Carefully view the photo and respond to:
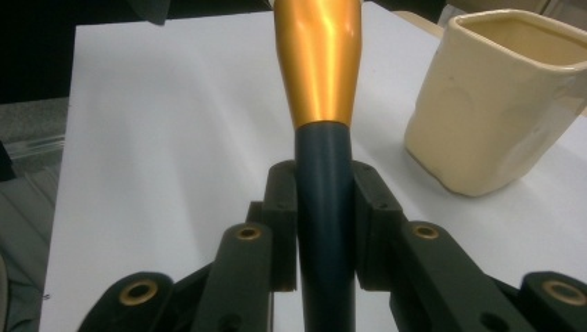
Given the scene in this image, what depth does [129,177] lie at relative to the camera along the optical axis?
0.745ft

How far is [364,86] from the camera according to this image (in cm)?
34.4

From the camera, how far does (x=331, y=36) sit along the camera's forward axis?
81mm

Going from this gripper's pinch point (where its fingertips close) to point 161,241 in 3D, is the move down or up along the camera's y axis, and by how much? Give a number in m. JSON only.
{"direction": "down", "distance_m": 0.042}

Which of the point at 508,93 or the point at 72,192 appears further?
the point at 72,192

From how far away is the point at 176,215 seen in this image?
0.205 m

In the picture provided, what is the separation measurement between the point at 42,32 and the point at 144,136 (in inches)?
52.99

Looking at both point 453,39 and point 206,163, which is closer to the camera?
point 453,39

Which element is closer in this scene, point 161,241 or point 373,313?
point 373,313

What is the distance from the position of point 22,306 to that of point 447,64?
0.338 metres

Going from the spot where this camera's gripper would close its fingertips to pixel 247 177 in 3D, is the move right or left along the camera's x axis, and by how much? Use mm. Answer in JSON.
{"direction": "left", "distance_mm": 45}

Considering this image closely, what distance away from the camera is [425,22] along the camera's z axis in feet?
1.858

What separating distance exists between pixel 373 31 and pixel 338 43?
1.436 feet

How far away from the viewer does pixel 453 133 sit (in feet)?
0.695

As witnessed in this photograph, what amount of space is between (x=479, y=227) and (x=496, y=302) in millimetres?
195

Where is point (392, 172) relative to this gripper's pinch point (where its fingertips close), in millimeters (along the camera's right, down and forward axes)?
(73, -1, 135)

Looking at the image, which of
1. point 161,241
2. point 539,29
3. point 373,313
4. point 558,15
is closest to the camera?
point 373,313

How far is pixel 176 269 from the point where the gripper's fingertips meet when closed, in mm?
116

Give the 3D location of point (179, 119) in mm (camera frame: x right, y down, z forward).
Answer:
(-106, -43, 281)

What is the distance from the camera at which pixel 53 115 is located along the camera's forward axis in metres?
1.411

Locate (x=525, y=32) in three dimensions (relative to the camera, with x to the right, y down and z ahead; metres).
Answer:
(0.171, -0.098, 0.220)

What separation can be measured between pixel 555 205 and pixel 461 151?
97 mm

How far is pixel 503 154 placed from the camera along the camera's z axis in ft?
0.640

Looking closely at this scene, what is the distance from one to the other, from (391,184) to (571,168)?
0.171 metres

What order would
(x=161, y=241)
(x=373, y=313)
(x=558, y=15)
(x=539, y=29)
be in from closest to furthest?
(x=373, y=313)
(x=161, y=241)
(x=539, y=29)
(x=558, y=15)

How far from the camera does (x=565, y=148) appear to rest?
11.19 inches

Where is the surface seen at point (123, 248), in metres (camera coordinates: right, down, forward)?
(-0.105, 0.051, 0.186)
